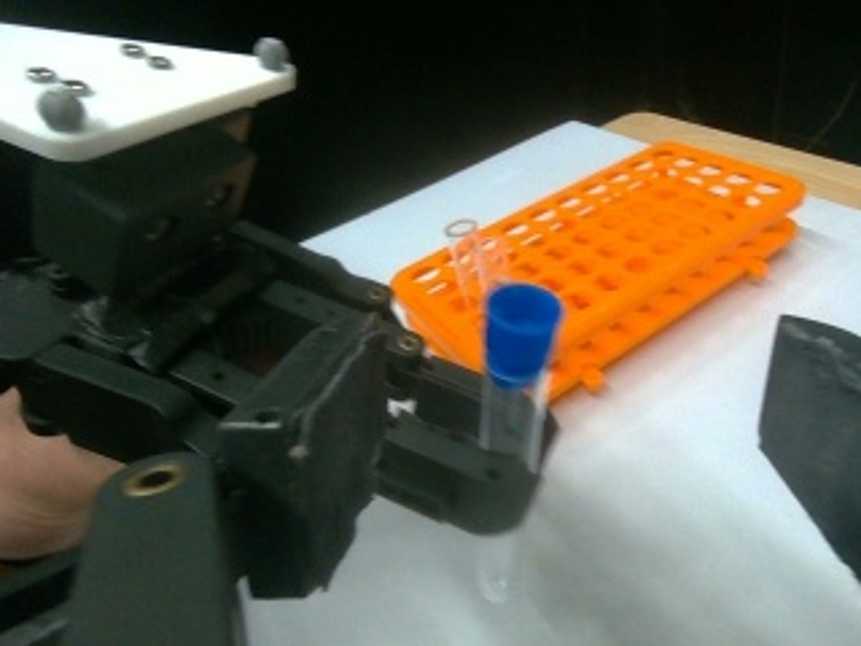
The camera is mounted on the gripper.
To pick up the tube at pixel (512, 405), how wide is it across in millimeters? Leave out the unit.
13
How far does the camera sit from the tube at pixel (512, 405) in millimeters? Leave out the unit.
129
